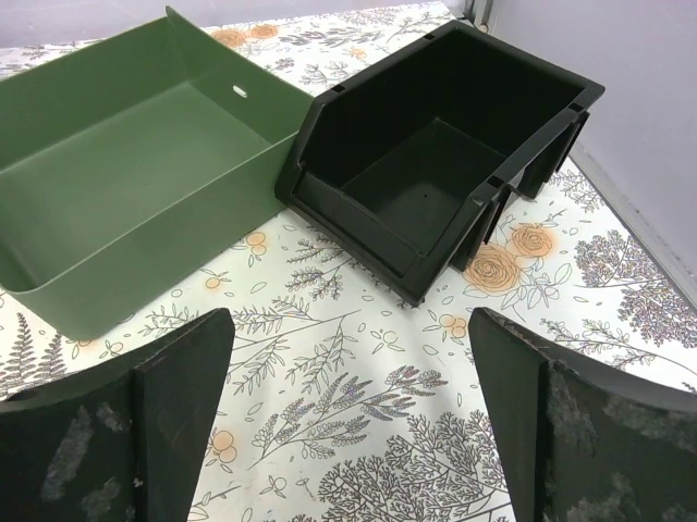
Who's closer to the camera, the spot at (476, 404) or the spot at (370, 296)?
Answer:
The spot at (476, 404)
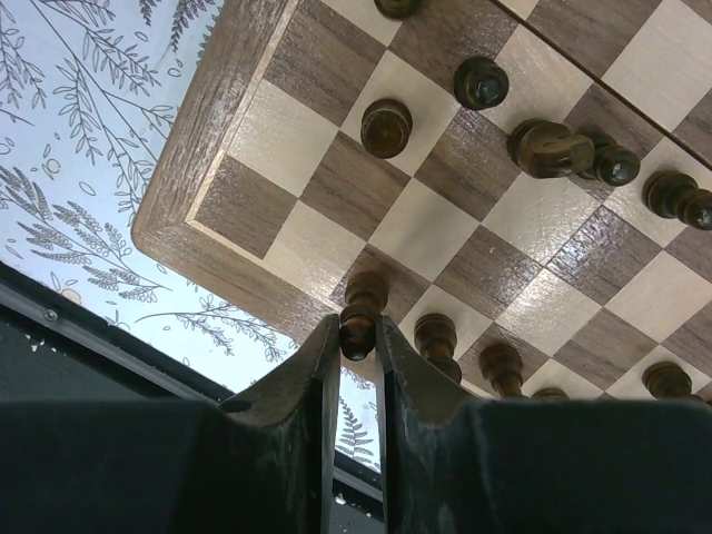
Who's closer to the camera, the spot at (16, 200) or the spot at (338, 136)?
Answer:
The spot at (338, 136)
